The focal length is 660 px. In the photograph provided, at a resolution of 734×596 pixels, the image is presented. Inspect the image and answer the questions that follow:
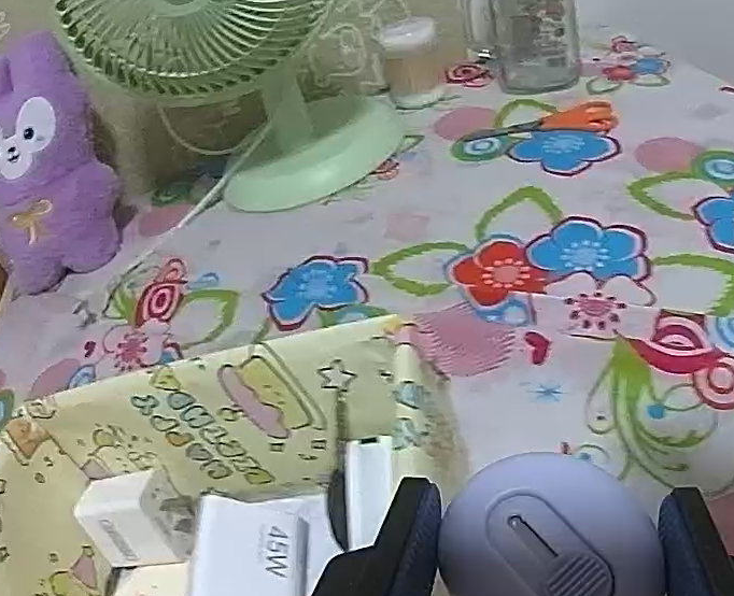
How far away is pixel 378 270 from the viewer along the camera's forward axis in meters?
0.433

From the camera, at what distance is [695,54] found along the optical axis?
73.2 cm

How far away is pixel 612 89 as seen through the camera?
0.536 metres

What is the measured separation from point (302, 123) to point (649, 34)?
17.63 inches

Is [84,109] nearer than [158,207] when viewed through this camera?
Yes

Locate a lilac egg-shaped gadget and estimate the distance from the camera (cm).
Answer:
[546, 556], 10.5 cm

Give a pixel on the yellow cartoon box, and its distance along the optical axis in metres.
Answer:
[280,395], 0.263 metres

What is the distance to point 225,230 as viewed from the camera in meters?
0.540

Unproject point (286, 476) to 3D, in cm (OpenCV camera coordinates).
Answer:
(-3.8, 7.8, 28.8)

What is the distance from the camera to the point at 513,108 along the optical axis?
557 mm

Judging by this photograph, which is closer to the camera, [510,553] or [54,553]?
[510,553]

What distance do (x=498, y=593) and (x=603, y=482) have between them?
0.092 feet

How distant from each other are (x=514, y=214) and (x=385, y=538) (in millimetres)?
358

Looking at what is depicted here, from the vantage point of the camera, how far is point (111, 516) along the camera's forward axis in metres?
0.275

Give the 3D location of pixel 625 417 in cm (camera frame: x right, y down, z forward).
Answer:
(11.8, 5.6, 28.4)

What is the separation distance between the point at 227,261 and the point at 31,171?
0.691 ft

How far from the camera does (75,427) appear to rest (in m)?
0.279

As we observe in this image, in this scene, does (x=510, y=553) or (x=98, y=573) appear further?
(x=98, y=573)

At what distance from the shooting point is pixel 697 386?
28.1 centimetres
